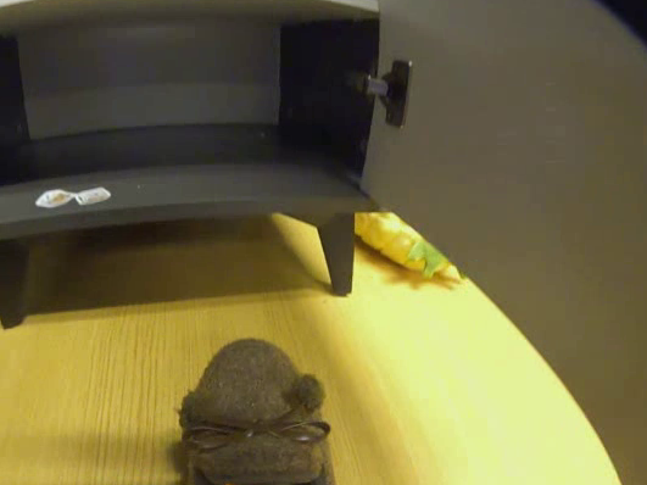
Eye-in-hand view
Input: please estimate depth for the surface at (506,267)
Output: Approximately 0.199 m.
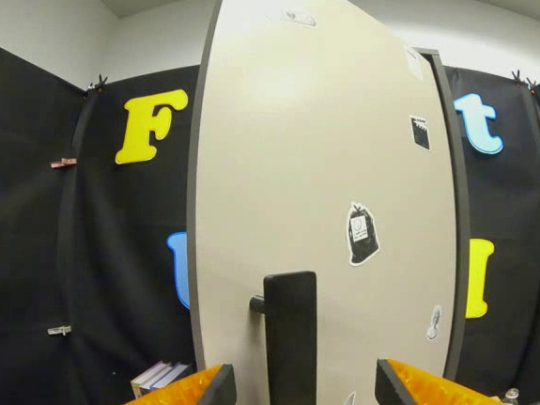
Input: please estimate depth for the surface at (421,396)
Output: Approximately 0.089 m.
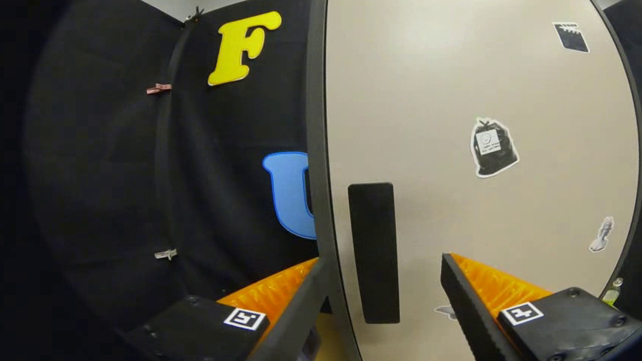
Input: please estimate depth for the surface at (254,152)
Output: Approximately 0.766 m.
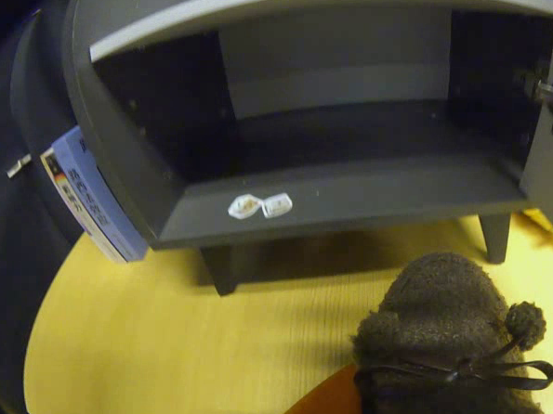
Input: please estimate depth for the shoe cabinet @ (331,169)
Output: Approximately 0.298 m.
